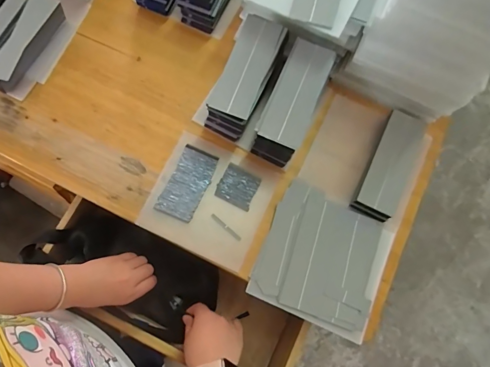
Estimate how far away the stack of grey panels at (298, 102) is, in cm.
49.3
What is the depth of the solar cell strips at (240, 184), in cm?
50.5
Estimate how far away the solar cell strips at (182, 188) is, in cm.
50.4
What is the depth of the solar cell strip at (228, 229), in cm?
48.9
